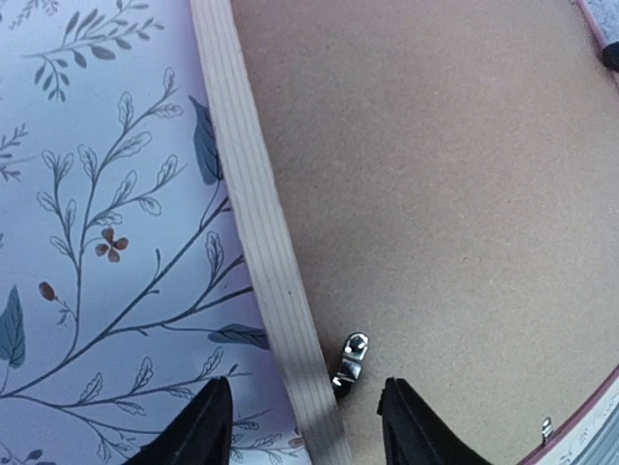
Find the depth of pixel [29, 293]. I'd estimate 0.093 meters.
Say whether pixel [264, 207] is located less than 0.052 meters from the camera that shot this. Yes or no? no
Where along the depth axis is pixel [22, 227], counting from the camera? Looks like 0.094 meters.
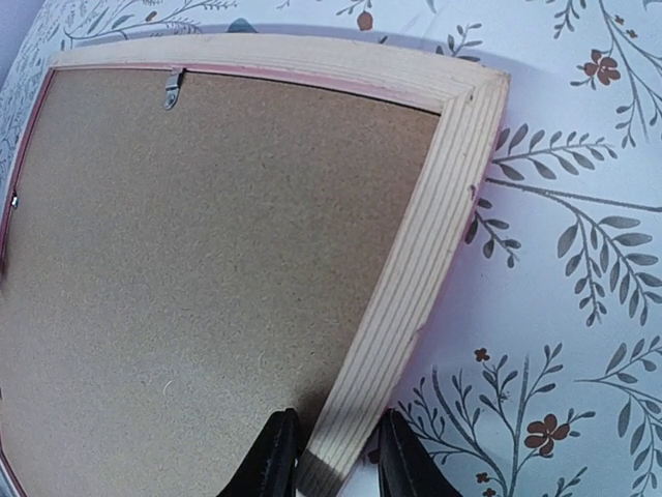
Find the depth of pixel [221, 204]. I'd estimate 0.120 meters.
Say whether pixel [441, 224] is located less than 0.04 meters from the camera that shot this. Yes or no? no
Where along the depth axis is pixel [102, 154], counting from the camera? Looks like 0.156 meters.
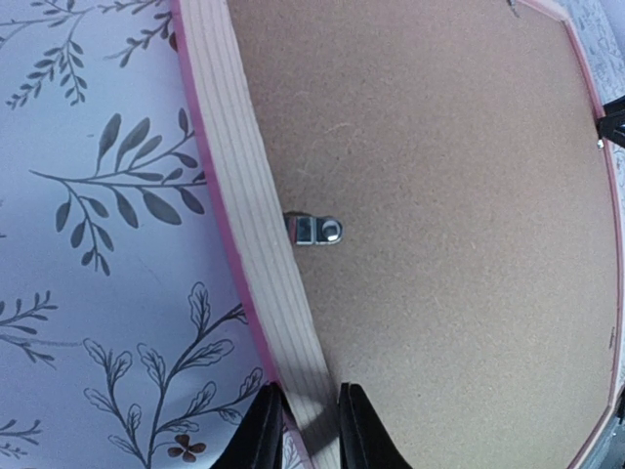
Find the depth of pixel [428, 282]. I'd estimate 0.118 meters.
Say whether pixel [479, 58] is located less than 0.07 meters from the camera that shot this. Yes or no? no
Where along the depth axis is pixel [482, 357], counting from the camera? Looks like 0.131 meters.
